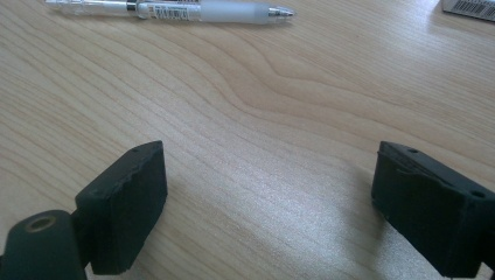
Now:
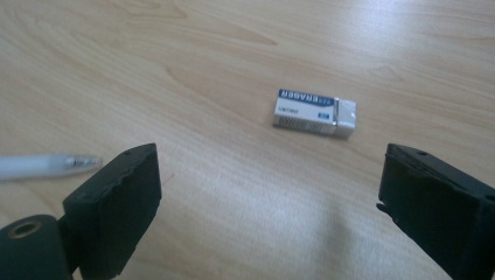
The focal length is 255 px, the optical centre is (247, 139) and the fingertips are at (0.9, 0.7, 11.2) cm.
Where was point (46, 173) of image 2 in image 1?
[251, 19]
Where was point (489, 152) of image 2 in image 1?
out of view
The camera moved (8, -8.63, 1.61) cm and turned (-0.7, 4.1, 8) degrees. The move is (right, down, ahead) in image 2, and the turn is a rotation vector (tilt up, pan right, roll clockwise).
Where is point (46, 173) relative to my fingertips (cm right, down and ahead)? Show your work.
Same point in image 1: (251, 19)
Lens distortion: small
With the camera's turn undone = (251, 19) rotated by (0.7, -4.1, -8) degrees = (216, 17)
Parallax in x = 216 - 46 = 170 px
Pixels from centre = 216 - 247 = -31 px
Depth = (focal length * move right - pixels from centre * move ahead) / parallax = (255 * 8 - (-31) * 1.61) / 170 = (2040 - (-49.91)) / 170 = 2089.91 / 170 = 12.3 cm
Right of the camera = (x - centre x) * depth / focal length = (46 - 247) * 12.3 / 255 = -9.7 cm
Down from the camera = (y - centre y) * depth / focal length = (173 - 139) * 12.3 / 255 = 1.6 cm
Offset = (right, down, depth) - fingertips = (-9.7, 1.6, 12.3) - (0.9, 0.7, 11.2) = (-10.6, 0.9, 1.1) cm
Between the fingers? no
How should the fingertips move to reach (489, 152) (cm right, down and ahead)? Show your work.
Same point in image 1: out of view, so can't triangulate
Estimated depth ~ 13.5 cm
Right of the camera ~ 13.0 cm
Down from the camera ~ 0.7 cm
Offset = (right, down, depth) - fingertips = (13.0, 0.7, 13.5) - (0.9, 0.7, 11.2) = (12.1, 0.0, 2.3) cm
Between the fingers? no
